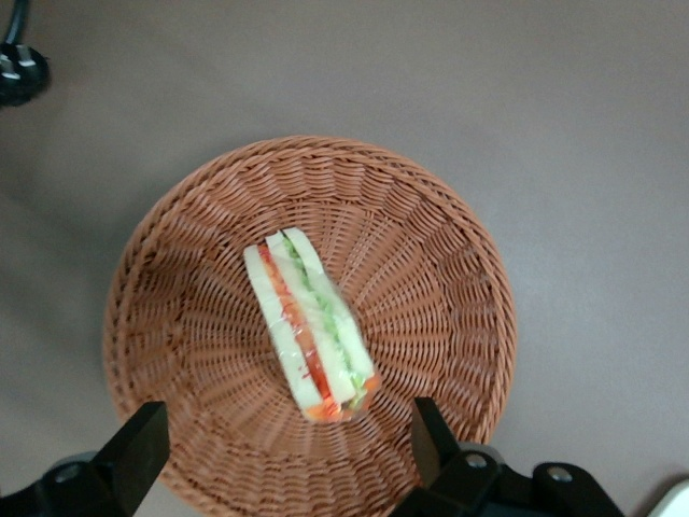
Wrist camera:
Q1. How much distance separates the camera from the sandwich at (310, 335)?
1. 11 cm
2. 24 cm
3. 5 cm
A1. 2

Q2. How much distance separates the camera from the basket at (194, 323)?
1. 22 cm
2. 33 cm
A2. 2

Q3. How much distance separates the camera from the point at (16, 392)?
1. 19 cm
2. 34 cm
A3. 2

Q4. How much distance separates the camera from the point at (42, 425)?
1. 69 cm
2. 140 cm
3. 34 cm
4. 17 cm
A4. 3

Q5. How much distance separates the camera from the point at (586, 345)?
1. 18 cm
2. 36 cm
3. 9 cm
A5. 2

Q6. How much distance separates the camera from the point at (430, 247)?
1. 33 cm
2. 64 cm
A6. 1

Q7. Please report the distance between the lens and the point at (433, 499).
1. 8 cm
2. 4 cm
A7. 1

